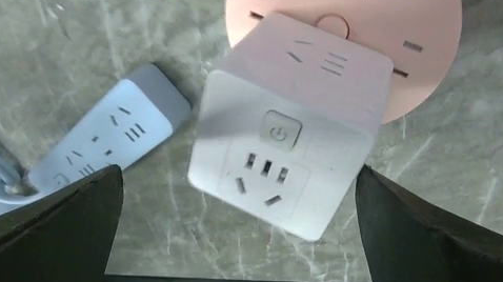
Q: If a point cloud filter discards everything beyond a cutoff distance, which of the power strip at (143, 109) or the plug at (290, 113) could survive while the other is cut?
A: The plug.
Q: Which word wrongly describes where the power strip is relative to the plug, right or left?
A: Right.
Q: From the camera's view, would pushing the plug on its right side make it slide toward the power strip?
A: Yes.
Q: Which statement about distance from the camera is false: the power strip is nearer or the plug is nearer?
A: The power strip is nearer.
